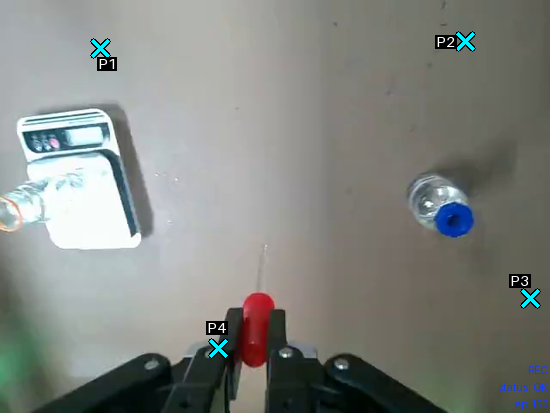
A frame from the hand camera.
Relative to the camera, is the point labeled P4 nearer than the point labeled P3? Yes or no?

yes

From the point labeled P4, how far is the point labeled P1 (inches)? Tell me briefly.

Straight line: 18 inches.

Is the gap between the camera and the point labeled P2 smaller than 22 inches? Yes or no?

yes

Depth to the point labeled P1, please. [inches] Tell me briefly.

Close to 17 inches.

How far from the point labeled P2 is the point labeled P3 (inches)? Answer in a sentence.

My estimate is 14 inches.

